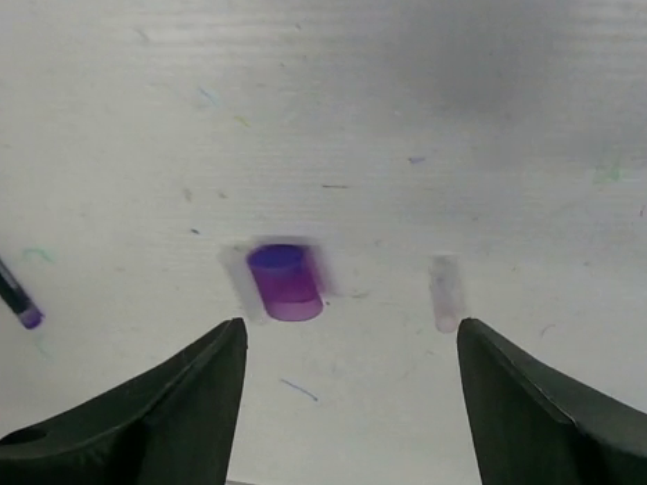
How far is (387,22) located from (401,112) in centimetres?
2.9

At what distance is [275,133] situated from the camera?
191mm

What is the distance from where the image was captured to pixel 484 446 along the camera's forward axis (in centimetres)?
11.8

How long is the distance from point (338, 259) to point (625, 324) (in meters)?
0.118

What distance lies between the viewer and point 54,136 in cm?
21.9

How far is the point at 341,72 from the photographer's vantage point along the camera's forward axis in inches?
6.64

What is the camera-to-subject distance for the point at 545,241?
193 mm

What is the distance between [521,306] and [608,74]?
10.2cm

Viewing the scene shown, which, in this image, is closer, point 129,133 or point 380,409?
point 129,133

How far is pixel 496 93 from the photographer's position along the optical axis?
16.0cm

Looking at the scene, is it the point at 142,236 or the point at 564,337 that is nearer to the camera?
the point at 564,337

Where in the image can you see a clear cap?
[445, 294]

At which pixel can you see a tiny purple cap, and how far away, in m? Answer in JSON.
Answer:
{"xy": [284, 281], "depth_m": 0.223}

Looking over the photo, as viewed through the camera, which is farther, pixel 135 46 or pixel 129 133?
pixel 129 133

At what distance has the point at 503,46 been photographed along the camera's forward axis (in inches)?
5.91

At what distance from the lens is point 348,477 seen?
14.32 inches

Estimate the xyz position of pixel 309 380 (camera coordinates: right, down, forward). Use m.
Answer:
(-0.007, 0.073, 0.295)

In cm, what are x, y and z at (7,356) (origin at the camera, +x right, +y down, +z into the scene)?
(-20.4, 7.4, 36.5)

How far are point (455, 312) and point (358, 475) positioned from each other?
0.182 metres
